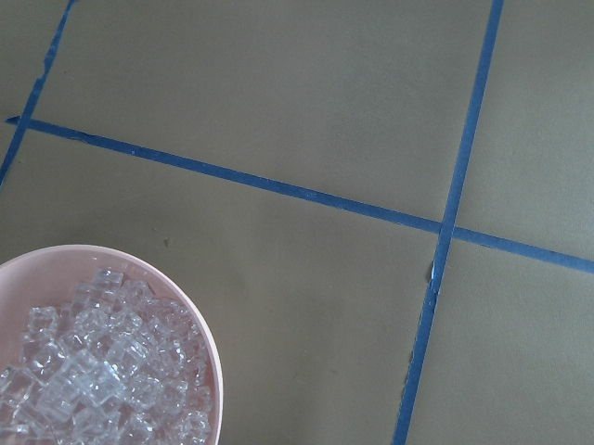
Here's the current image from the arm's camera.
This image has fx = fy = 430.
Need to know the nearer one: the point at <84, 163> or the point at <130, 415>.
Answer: The point at <130, 415>.
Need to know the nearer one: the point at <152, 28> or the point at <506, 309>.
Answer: The point at <506, 309>.
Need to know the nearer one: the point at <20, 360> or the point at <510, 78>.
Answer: The point at <20, 360>.
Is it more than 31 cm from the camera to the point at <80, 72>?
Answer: Yes.
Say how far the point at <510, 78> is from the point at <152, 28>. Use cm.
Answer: Around 34.0 cm.
